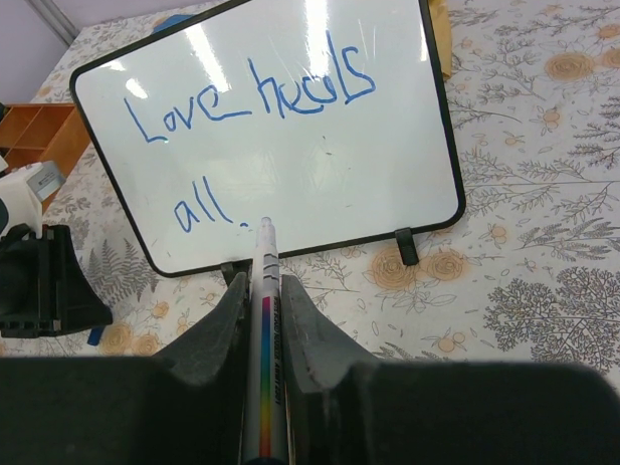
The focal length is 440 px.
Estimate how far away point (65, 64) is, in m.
0.846
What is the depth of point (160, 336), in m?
0.431
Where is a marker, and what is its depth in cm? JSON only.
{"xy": [264, 432], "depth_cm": 8.4}
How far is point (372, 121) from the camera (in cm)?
32.5
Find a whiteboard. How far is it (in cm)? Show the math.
Position in the image: (267, 112)
Edge pixels: (101, 156), (442, 90)
Apparent span = sqrt((442 - 101)^2 + (156 - 90)^2) = 347 px
Real span ≈ 29.6 cm
Depth = focal length * real span / apparent span = 440 * 29.6 / 347 = 37.5 cm
